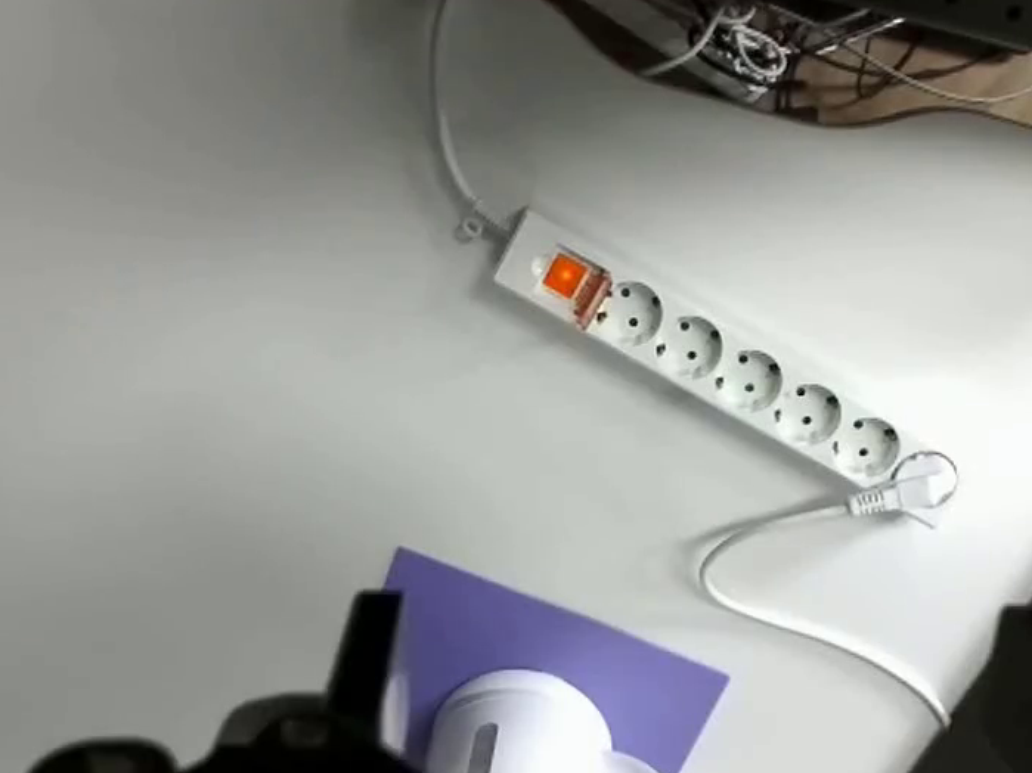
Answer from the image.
Can you estimate how wide the white power strip at (778, 391) actually is? Answer in a sentence.
=> The real width of the white power strip at (778, 391) is roughly 51 mm.
Straight-line distance, the orange switch at (569, 270) to the white power strip at (778, 391)? Answer in a sentence.
=> The distance from the orange switch at (569, 270) to the white power strip at (778, 391) is 152 mm.
Range to the orange switch? Answer in a sentence.
=> Seen from the camera, the orange switch lies at a depth of 659 mm.
Whats the length of the white power strip at (778, 391)
Answer in a sentence.
=> Lengthwise, the white power strip at (778, 391) comes in at around 287 mm.
If I'm looking through this camera, how far away is the white power strip at (778, 391)? Answer in a sentence.
=> The z-distance from the camera to the white power strip at (778, 391) is 680 mm.
